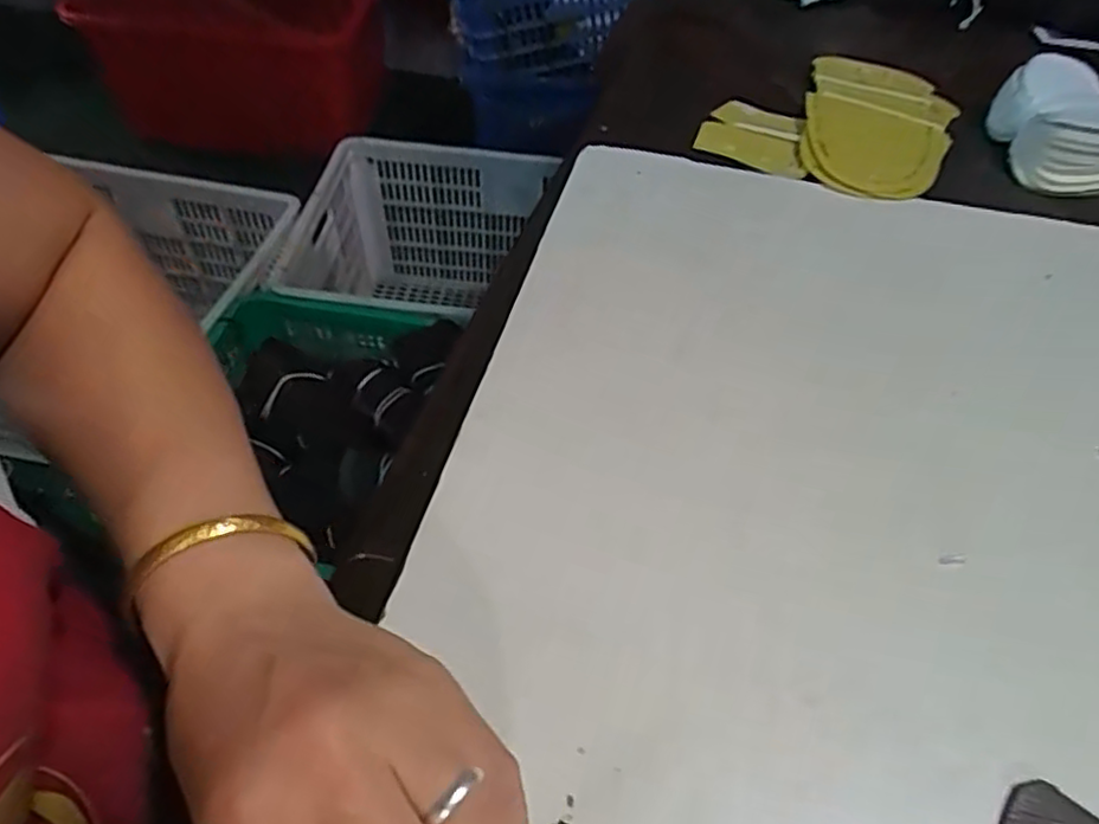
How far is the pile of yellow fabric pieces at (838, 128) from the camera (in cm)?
53.8
